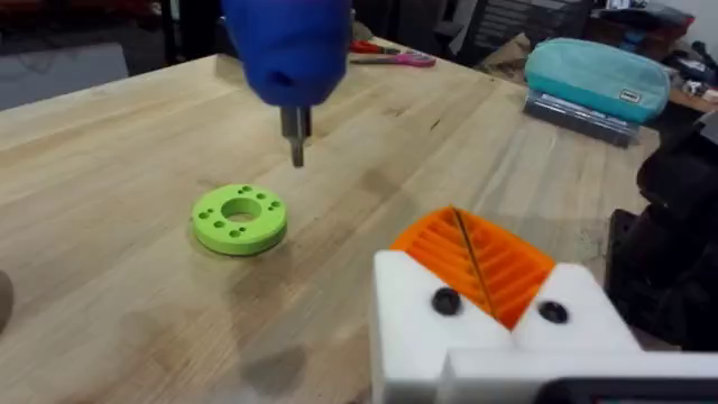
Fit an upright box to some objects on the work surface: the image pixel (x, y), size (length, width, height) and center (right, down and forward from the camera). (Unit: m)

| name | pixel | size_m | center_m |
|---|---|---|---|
| green ring | [212, 226] | [0.085, 0.079, 0.021] | [-0.115, 0.021, 0.394] |

